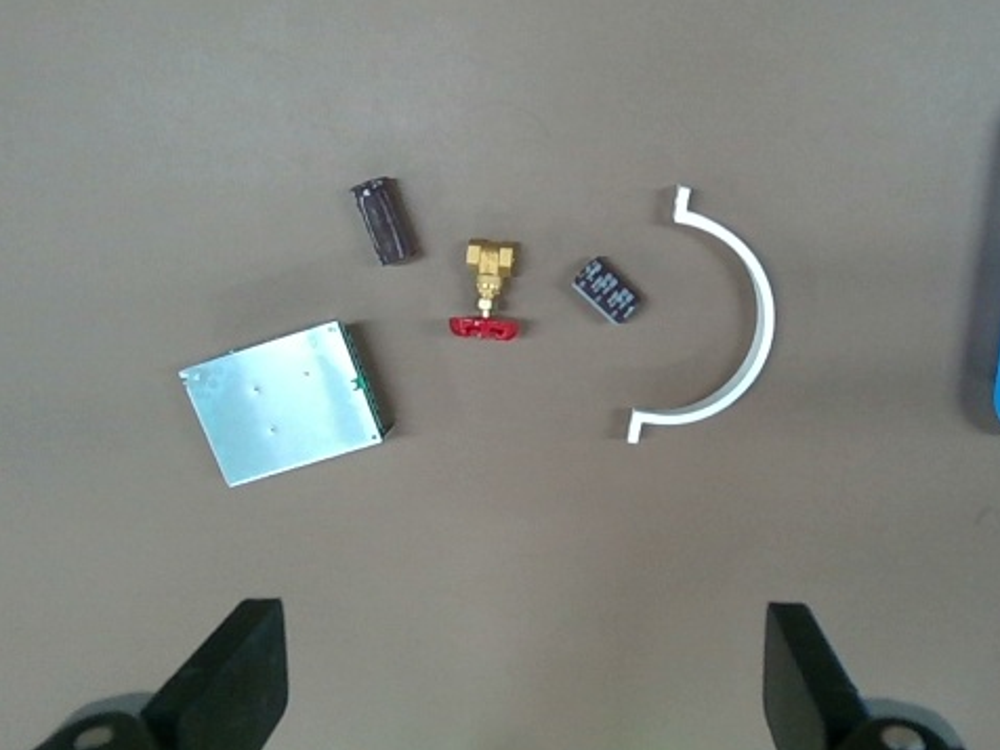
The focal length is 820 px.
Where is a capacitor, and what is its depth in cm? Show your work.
Location: (385, 221)
Endpoints: (372, 181), (402, 264)
Size in the image = √((402 - 372)² + (264 - 181)²) = 88 px
True size ≈ 6.4 cm
Distance = focal length · true size / size in the image = 820 · 6.4 / 88 = 59.6 cm
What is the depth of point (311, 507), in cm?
66.9
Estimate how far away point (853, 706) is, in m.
0.12
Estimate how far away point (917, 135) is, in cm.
60.1
